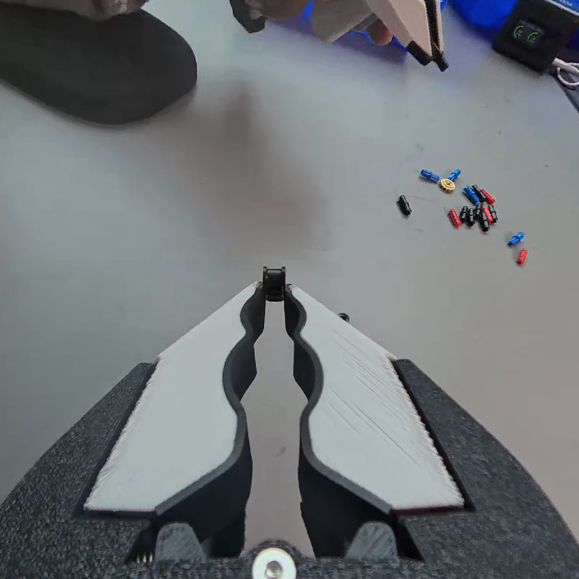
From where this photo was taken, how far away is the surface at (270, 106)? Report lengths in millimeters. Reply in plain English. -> Looking through the camera, the surface at (270, 106) is about 335mm away.
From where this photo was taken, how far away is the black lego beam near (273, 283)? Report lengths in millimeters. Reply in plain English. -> Looking through the camera, the black lego beam near (273, 283) is about 141mm away.
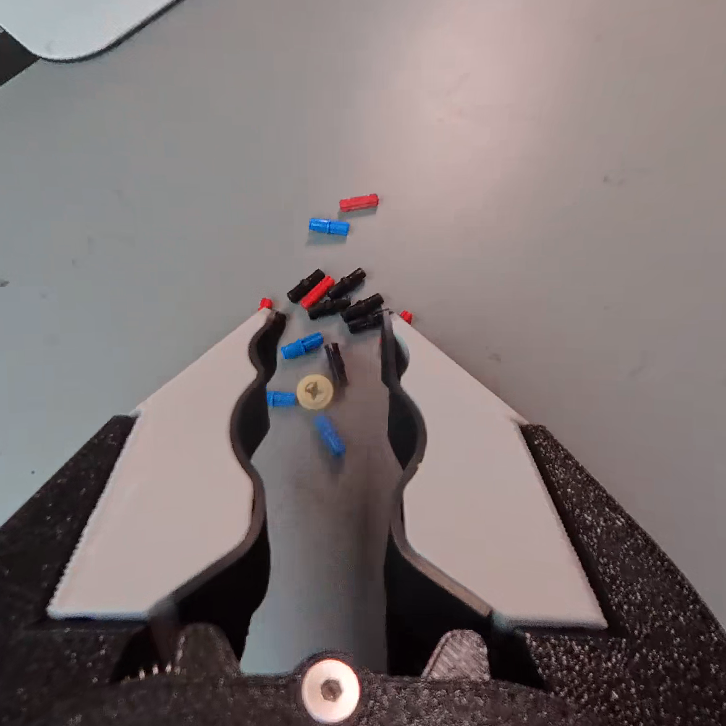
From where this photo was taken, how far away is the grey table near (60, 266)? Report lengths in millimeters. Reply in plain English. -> Looking through the camera, the grey table near (60, 266) is about 196mm away.
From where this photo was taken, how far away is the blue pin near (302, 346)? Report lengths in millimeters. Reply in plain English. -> Looking through the camera, the blue pin near (302, 346) is about 177mm away.
